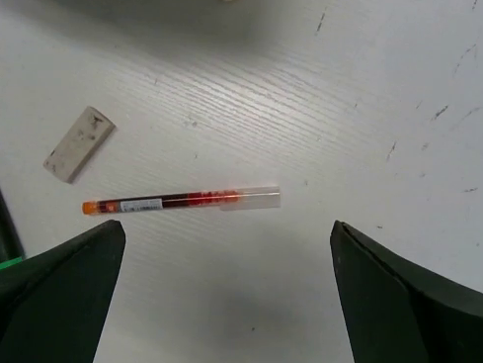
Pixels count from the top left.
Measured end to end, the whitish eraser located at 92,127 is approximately 5cm.
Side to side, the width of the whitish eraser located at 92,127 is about 2cm.
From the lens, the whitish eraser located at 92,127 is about 27cm away.
